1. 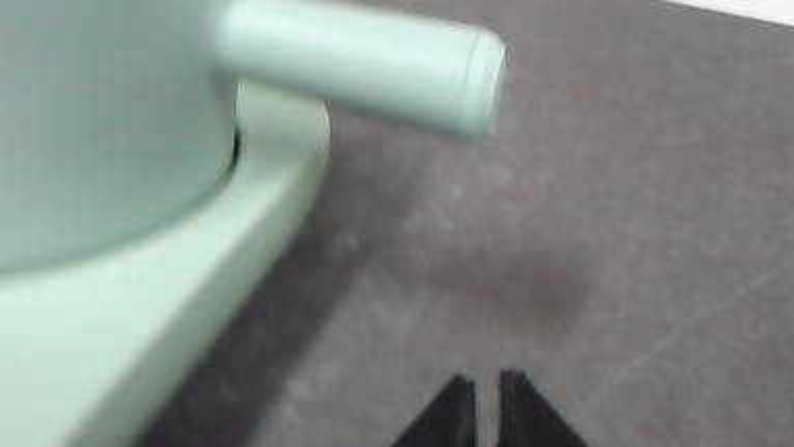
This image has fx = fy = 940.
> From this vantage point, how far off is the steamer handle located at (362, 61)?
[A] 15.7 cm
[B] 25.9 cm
B
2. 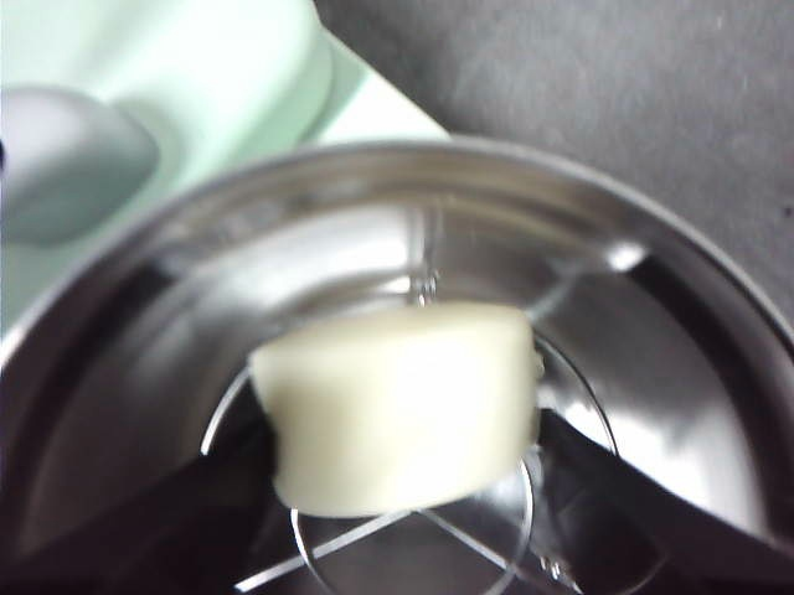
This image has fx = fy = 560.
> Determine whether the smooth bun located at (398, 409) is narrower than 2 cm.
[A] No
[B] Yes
A
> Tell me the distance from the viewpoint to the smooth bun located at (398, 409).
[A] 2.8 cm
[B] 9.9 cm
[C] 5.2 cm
B
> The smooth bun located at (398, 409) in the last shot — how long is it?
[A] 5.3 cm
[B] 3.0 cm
A
